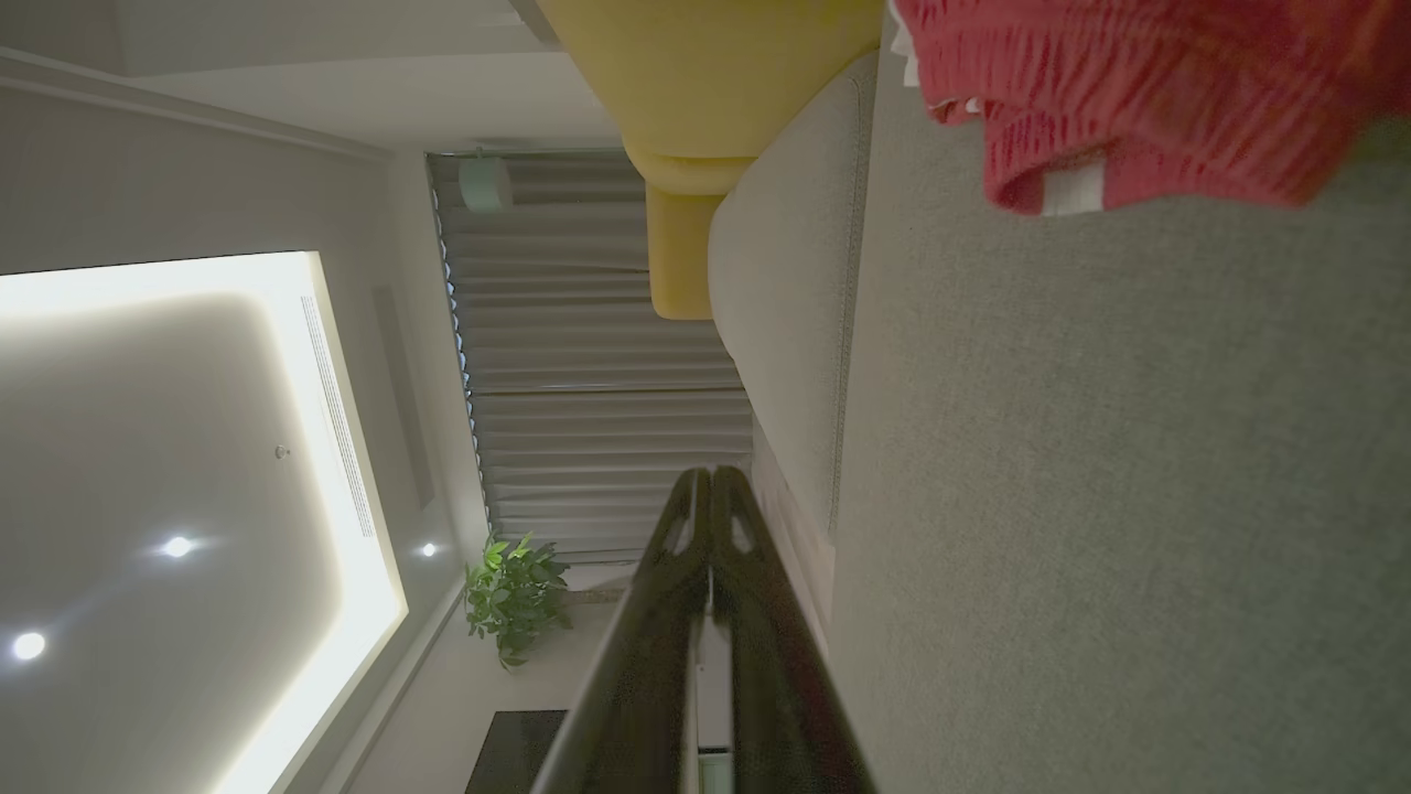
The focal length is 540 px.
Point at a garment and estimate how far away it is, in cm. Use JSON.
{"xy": [1134, 98], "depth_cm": 8.8}
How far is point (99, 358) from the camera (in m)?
1.54
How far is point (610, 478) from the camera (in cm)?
414.3
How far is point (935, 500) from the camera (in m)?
0.25
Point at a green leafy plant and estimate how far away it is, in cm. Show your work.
Location: (513, 596)
Opposite edges: (464, 602), (562, 598)
Apparent size = sqrt((562 - 464)**2 + (602 - 598)**2) = 98 px
Physical size ~ 63.9 cm
Depth = focal length * physical size / apparent size = 540 * 63.9 / 98 = 352.1 cm
